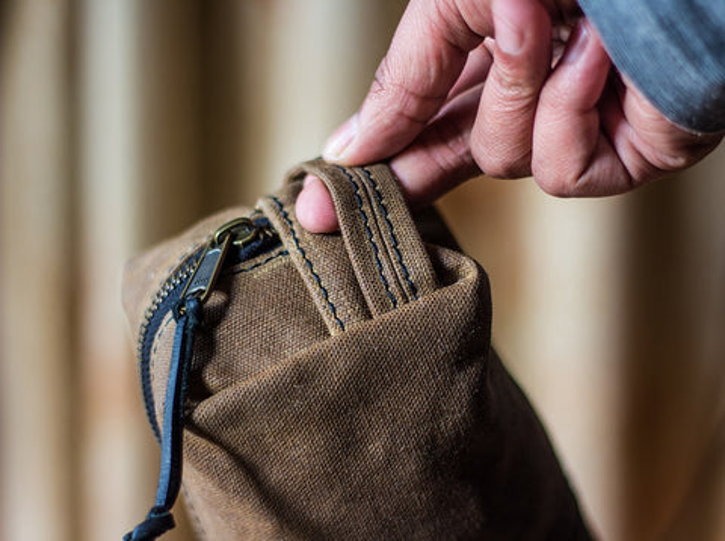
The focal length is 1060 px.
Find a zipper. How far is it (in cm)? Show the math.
Location: (200, 284)
Edge pixels: (142, 393), (257, 212)
Size in the image = √((257 − 142)² + (393 − 212)²) = 214 px
Real size ≈ 5.9 cm
Distance from the camera = focal length × real size / size in the image = 1060 × 5.9 / 214 = 29.2 cm
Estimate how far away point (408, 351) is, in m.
0.272
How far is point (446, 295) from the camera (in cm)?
27.3
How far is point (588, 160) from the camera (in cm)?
29.0
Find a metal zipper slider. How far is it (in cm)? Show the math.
Location: (216, 257)
Edge pixels: (180, 309), (248, 218)
Size in the image = √((248 − 180)² + (309 − 218)²) = 114 px
Real size ≈ 3.1 cm
Distance from the camera = focal length × real size / size in the image = 1060 × 3.1 / 114 = 28.8 cm
